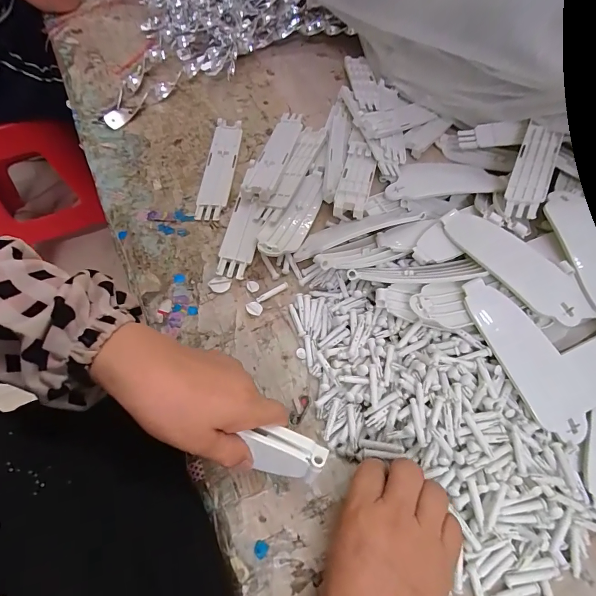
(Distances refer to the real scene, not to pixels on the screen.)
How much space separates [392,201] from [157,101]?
0.413 metres

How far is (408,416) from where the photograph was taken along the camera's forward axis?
0.315m

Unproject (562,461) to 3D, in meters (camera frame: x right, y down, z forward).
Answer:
(0.220, 0.136, 0.299)

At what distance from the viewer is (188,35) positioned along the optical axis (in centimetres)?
65.6

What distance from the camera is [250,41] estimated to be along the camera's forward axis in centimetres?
65.3

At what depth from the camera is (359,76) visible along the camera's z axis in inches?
24.44

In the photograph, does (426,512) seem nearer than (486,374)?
Yes

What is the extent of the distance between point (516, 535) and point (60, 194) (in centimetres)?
179.1

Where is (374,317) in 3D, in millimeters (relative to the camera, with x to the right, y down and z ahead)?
(78, 19, 364)

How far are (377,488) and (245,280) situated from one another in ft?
0.812

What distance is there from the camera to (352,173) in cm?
47.7

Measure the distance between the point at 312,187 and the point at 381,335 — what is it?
0.234m

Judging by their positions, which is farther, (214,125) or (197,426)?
(214,125)

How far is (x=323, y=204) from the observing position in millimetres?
468

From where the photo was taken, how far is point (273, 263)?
0.419 m

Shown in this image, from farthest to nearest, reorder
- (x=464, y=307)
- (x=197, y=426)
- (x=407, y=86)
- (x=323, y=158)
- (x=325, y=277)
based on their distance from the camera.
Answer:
(x=407, y=86) > (x=323, y=158) > (x=325, y=277) > (x=464, y=307) > (x=197, y=426)

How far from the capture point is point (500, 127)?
50.4 cm

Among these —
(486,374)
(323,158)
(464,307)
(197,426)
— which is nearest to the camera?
(197,426)

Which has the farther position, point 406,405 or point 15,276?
point 406,405

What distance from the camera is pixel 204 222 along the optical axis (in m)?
0.447

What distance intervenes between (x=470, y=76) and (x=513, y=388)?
410 mm

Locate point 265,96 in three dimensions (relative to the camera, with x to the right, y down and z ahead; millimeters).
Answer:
(-55, -342, 608)

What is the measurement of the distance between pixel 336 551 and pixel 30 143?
1.091 metres
